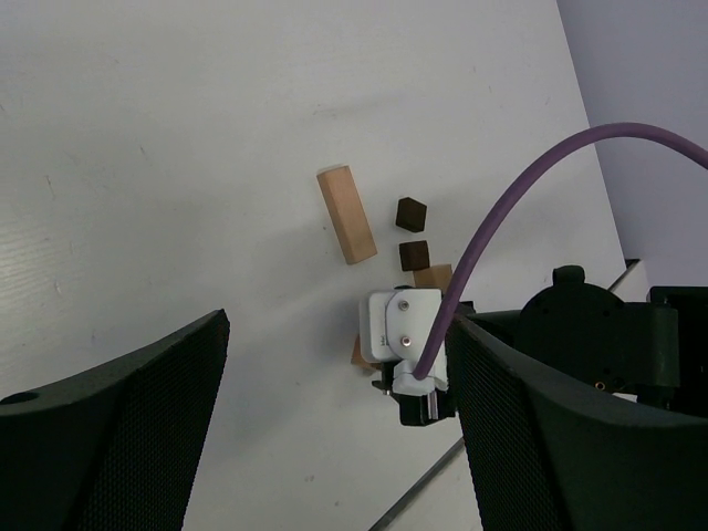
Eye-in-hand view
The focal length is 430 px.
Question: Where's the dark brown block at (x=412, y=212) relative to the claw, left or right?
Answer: right

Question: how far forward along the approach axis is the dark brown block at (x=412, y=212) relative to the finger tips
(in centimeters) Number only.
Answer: 25.5

